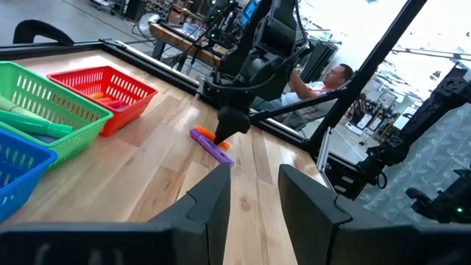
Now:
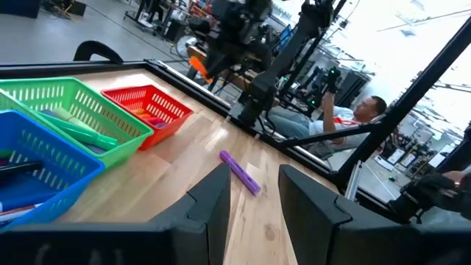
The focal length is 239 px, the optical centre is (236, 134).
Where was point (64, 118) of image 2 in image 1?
[6, 108]
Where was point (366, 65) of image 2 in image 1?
[333, 34]
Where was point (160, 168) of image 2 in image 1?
[126, 153]
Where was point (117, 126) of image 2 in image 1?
[71, 113]
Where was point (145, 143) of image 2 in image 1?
[106, 128]
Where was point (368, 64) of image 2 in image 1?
[335, 33]
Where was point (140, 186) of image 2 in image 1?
[106, 173]
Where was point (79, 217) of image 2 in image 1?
[36, 212]
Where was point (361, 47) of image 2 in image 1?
[327, 16]
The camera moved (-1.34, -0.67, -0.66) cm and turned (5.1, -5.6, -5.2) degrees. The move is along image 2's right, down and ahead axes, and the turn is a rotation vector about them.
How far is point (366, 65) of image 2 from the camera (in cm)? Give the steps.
Match in image 1: (333, 34)
Lens distortion: small
With the camera's turn undone = (333, 34) rotated by (-5.1, 5.6, 5.2) degrees = (366, 64)
Disparity in y = 64 - 65 = -1 px, too small to triangulate
Depth by eye ≈ 417.7 cm
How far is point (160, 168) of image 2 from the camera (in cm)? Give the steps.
Match in image 1: (126, 153)
Lens distortion: small
With the camera's turn undone = (126, 153) rotated by (-5.1, 5.6, 5.2) degrees = (150, 165)
Disparity in x = 150 - 160 = -10 px
Pixels from centre = 150 - 236 = -86 px
Depth = (focal length * move right - pixels from centre * move ahead) / disparity = (239 * (-1.34) - (-86) * (-0.66)) / (-10) = (-320.26 - 56.76) / (-10) = -377.02 / (-10) = 37.7 cm
